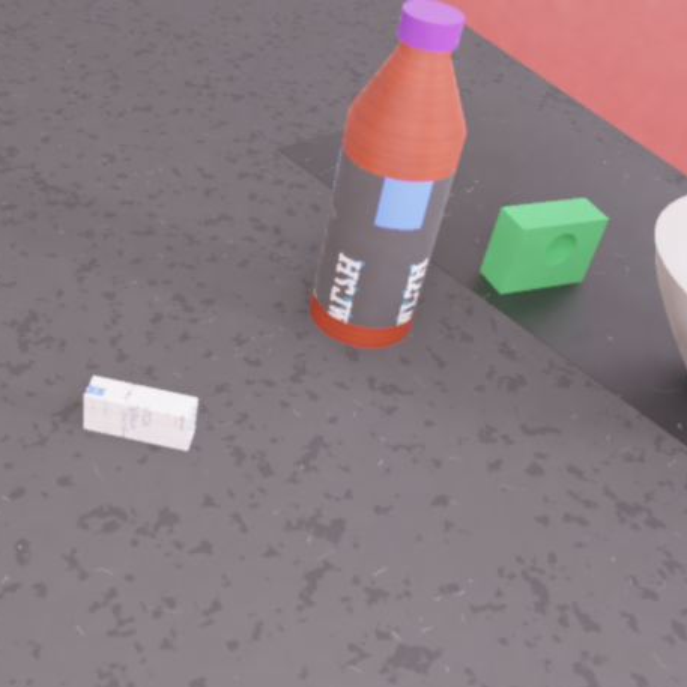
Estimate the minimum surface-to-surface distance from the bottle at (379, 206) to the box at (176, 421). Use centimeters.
11.4
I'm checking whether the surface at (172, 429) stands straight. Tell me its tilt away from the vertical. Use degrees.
0
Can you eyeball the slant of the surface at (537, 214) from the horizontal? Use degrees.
0
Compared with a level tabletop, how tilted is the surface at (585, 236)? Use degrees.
90
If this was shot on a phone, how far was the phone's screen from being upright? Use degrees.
39
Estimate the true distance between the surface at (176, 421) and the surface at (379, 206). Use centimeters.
15.2
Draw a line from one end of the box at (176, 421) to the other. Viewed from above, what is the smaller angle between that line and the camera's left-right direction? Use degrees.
6
